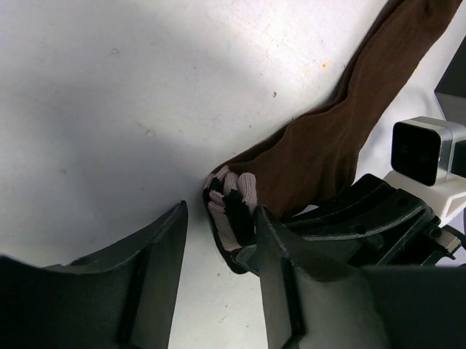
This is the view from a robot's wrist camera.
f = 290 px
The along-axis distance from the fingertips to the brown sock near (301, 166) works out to 49mm.
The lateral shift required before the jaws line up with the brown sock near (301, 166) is 53mm to the right.
